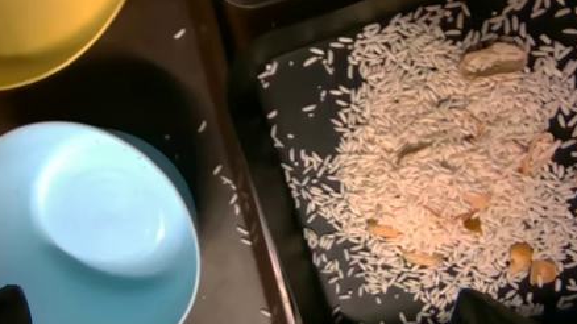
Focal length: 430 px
how far is it the spot at [253, 86] to the spot at [124, 291]
Use mm. Leave out the unit.
136
Does the spot at [124, 291] sit beyond the 180 mm mark from the camera?
yes
Along the viewing direction, how far away is the spot at [555, 254], in mm? Leave out the unit.
226
At what distance from the camera does the spot at [489, 286] appear, in mm? Leave out the unit.
231
i need the depth for the spot at [150, 271]
Use mm. Leave out the unit.
233
